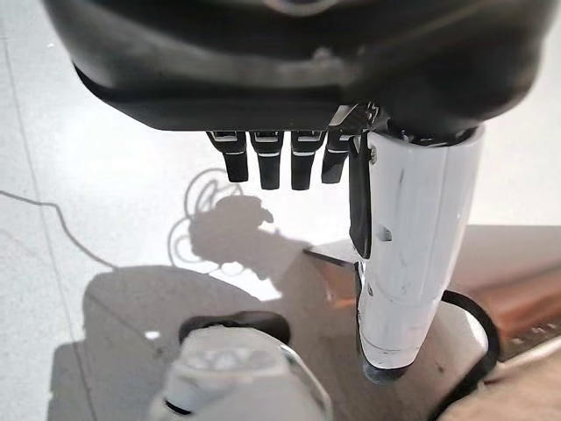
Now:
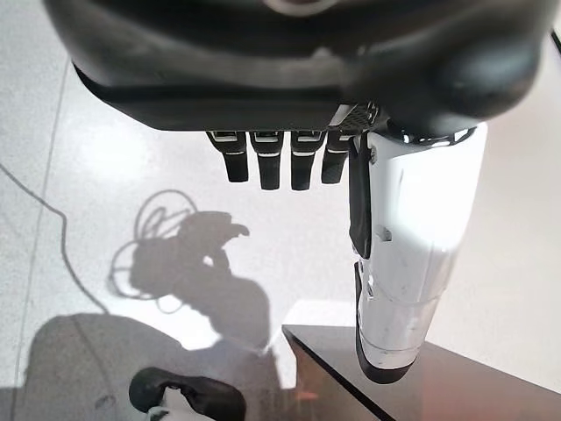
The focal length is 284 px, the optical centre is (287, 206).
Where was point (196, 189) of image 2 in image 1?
[179, 144]
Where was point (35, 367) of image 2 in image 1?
[90, 340]
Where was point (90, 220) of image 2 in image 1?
[89, 202]
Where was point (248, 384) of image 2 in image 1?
[285, 307]
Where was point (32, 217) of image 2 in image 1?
[35, 215]
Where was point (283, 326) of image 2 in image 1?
[304, 249]
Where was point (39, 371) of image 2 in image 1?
[95, 342]
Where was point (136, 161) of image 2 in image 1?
[111, 133]
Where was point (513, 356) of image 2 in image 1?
[544, 220]
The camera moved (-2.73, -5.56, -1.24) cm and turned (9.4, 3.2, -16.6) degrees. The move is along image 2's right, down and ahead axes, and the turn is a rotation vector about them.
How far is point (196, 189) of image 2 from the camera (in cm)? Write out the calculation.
In image 1: (179, 144)
Lens distortion: small
Corrected for the turn = (179, 144) rotated by (-9.4, -3.2, 16.6) degrees = (180, 160)
Parallax in y = 160 - 189 = -29 px
Pixels from centre = 160 - 206 = -46 px
Depth = (focal length * move down - pixels from centre * move ahead) / parallax = (284 * (-5.56) - (-46) * (-1.24)) / (-29) = (-1579.04 - 57.04) / (-29) = -1636.08 / (-29) = 56.4 cm
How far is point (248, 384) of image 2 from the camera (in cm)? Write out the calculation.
In image 1: (285, 307)
Lens distortion: small
Corrected for the turn = (285, 307) rotated by (-9.4, -3.2, 16.6) degrees = (230, 356)
Parallax in y = 356 - 384 = -28 px
Pixels from centre = 356 - 206 = 150 px
Depth = (focal length * move down - pixels from centre * move ahead) / parallax = (284 * (-5.56) - 150 * (-1.24)) / (-28) = (-1579.04 - (-186)) / (-28) = -1393.04 / (-28) = 49.8 cm
